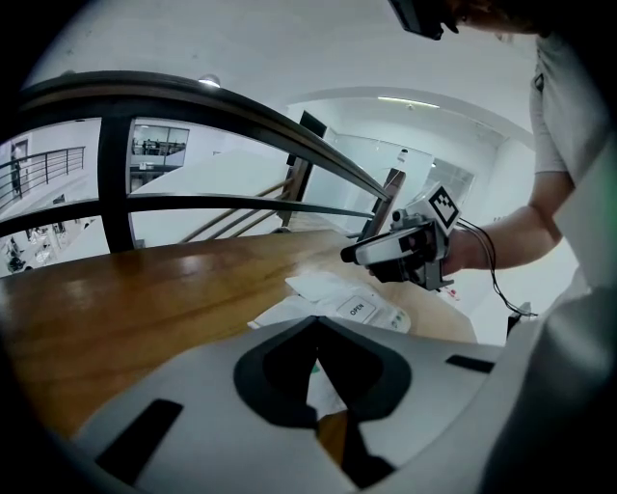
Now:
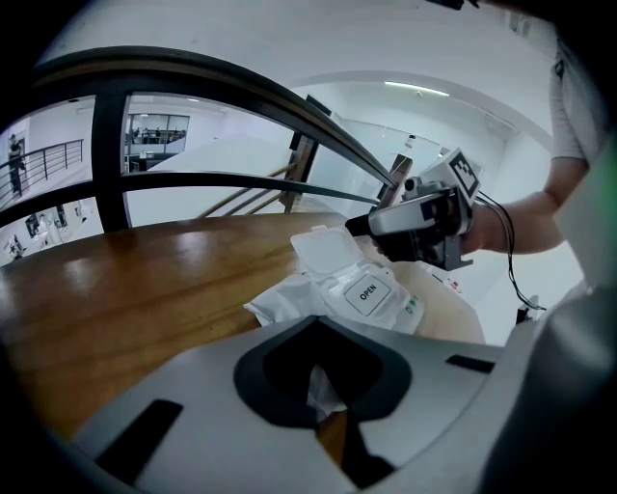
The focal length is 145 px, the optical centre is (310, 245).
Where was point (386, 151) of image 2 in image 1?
[379, 166]
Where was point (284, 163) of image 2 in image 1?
[282, 178]
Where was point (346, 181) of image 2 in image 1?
[341, 197]
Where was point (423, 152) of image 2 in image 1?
[416, 165]
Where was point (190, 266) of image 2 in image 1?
[196, 288]
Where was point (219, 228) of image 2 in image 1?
[222, 250]
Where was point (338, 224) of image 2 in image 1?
[333, 242]
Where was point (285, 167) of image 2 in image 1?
[283, 182]
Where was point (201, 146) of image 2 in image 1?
[200, 160]
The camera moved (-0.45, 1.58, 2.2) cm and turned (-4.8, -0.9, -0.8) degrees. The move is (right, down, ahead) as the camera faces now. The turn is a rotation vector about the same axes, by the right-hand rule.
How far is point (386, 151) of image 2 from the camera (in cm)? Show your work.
Same point in image 1: (379, 166)
Lens distortion: too large to triangulate
Depth by eye ≈ 273.3 cm
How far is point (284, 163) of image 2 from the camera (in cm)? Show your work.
Same point in image 1: (282, 178)
Lens distortion: too large to triangulate
Depth by eye ≈ 199.7 cm
